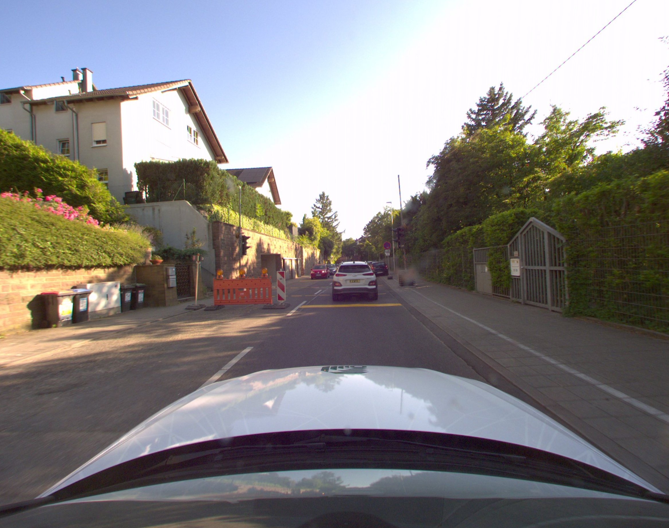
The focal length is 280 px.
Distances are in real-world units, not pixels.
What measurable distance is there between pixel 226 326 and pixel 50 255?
5.03 metres

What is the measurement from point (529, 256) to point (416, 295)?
14.8 ft

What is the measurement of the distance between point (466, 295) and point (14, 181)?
20.9 metres

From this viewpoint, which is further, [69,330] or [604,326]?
[69,330]

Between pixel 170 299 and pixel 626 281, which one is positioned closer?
pixel 626 281

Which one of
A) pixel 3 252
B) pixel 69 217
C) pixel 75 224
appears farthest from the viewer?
pixel 69 217

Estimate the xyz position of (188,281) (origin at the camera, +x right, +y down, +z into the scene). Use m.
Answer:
(-6.47, 0.76, 12.51)

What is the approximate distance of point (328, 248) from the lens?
53.9 meters

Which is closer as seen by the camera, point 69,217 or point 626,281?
point 626,281

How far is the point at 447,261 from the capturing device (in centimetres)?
1443

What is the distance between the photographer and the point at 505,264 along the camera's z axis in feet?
27.9

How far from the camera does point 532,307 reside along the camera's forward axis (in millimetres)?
7311

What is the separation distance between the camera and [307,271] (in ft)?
121

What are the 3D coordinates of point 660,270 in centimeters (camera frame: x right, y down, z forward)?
(563, 11, 469)

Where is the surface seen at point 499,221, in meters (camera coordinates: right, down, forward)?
(5.15, -1.30, 8.52)

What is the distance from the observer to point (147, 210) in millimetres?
15495

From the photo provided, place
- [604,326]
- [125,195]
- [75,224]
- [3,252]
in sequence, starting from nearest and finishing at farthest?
[604,326] < [3,252] < [75,224] < [125,195]

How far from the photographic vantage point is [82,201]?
41.7 feet

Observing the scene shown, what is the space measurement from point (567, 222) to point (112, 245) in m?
12.9

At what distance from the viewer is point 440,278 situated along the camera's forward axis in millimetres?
15689

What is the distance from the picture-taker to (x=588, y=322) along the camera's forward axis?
17.9 feet

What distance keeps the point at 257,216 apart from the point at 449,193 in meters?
15.0

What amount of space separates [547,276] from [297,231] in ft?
109
